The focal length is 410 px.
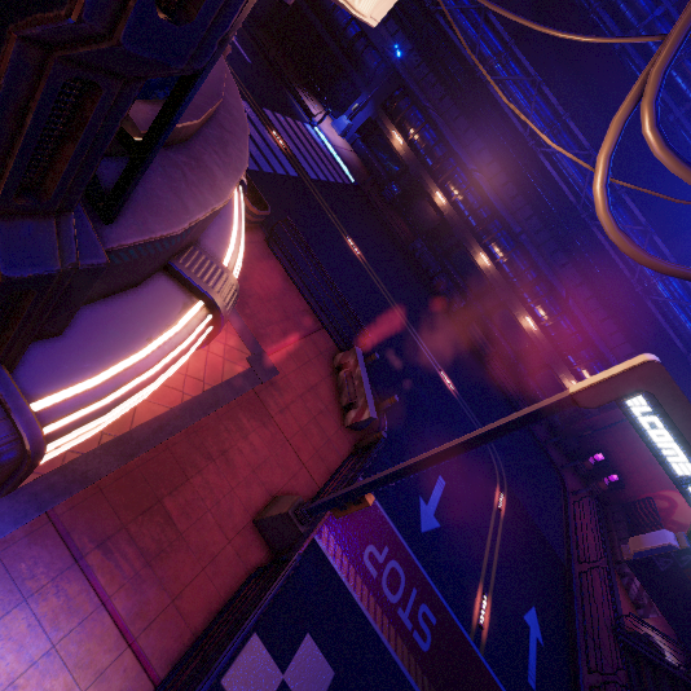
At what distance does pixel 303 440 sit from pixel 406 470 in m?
4.29

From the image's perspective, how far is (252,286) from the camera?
1233 centimetres

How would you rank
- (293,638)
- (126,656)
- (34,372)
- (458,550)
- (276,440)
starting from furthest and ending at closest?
1. (458,550)
2. (276,440)
3. (293,638)
4. (126,656)
5. (34,372)

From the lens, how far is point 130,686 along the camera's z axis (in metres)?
5.61

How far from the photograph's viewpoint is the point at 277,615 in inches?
312

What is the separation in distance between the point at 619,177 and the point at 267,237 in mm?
38833

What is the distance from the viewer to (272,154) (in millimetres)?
18954

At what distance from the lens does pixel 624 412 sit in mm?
5315

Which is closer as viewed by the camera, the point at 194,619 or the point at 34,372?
the point at 34,372

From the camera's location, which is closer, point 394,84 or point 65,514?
point 65,514

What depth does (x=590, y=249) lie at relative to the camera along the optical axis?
26123 millimetres

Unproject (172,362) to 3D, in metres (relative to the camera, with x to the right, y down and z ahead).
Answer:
(-1.37, 0.14, 3.19)

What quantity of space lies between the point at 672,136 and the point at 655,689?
42.4 meters

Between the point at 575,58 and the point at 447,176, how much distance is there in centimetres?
1610

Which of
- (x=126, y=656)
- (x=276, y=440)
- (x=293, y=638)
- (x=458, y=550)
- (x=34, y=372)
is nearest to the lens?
(x=34, y=372)

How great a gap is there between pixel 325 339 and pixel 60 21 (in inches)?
509

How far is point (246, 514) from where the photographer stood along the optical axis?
8.29 metres

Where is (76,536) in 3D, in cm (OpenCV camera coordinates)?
(-400, 284, 599)

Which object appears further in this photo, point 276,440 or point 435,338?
point 435,338

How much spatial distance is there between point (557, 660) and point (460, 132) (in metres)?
26.8

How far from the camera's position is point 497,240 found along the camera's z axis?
89.5ft

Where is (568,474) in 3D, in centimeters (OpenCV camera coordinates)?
(1375, 797, 2653)

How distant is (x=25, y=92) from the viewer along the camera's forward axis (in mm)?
1107
